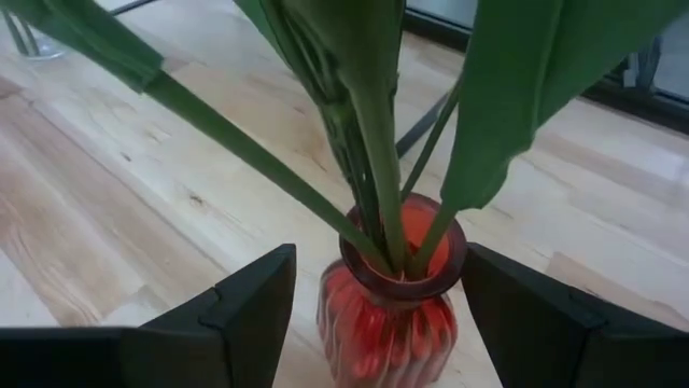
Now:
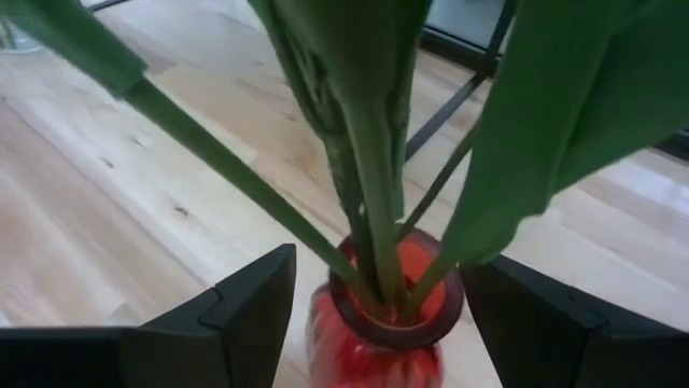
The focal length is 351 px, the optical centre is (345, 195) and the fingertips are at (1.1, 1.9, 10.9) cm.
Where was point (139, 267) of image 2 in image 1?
[158, 251]
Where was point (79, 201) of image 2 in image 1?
[101, 192]
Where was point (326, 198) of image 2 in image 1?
[334, 185]
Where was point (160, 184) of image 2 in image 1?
[176, 175]
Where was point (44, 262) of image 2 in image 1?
[72, 248]
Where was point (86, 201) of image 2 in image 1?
[107, 192]
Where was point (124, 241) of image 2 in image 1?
[143, 229]
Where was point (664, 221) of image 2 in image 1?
[674, 198]
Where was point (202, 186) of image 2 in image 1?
[217, 177]
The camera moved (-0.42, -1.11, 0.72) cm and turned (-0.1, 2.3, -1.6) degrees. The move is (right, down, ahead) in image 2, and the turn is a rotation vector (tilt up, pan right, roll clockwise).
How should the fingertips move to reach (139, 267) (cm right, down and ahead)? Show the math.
Match in image 1: (158, 251)
Lens distortion: small
Corrected for the turn = (158, 251) rotated by (0.1, -2.3, 1.6) degrees = (138, 246)
Parallax in y = 246 - 267 = -21 px
Pixels from centre = 246 - 195 = 51 px
Depth = (focal length · move down - pixels from centre · move ahead) / parallax = (351 · (-1.11) - 51 · 0.72) / (-21) = (-389.61 - 36.72) / (-21) = -426.33 / (-21) = 20.3 cm
Right of the camera ≈ -12.1 cm
Down from the camera ≈ 4.2 cm
From the fingertips = (right, down, depth) - fingertips = (-12.1, 4.2, 20.3) - (1.1, 1.9, 10.9) = (-13.2, 2.3, 9.4) cm
Would the fingertips close on that exact spot? no
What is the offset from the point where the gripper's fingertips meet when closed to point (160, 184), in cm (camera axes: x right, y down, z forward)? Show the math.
Match in image 1: (176, 175)
Lens distortion: small
Corrected for the turn = (176, 175) rotated by (0.1, -2.3, 1.6) degrees = (159, 169)
Parallax in y = 169 - 184 = -15 px
Pixels from centre = 169 - 195 = -26 px
Depth = (focal length · move down - pixels from centre · move ahead) / parallax = (351 · (-1.11) - (-26) · 0.72) / (-15) = (-389.61 - (-18.72)) / (-15) = -370.89 / (-15) = 24.7 cm
Right of the camera = (x - centre x) · depth / focal length = (160 - 345) · 24.7 / 351 = -13.0 cm
Down from the camera = (y - centre y) · depth / focal length = (184 - 195) · 24.7 / 351 = -0.8 cm
From the fingertips = (right, down, depth) - fingertips = (-13.0, -0.8, 24.7) - (1.1, 1.9, 10.9) = (-14.1, -2.7, 13.8) cm
Would the fingertips close on that exact spot? no
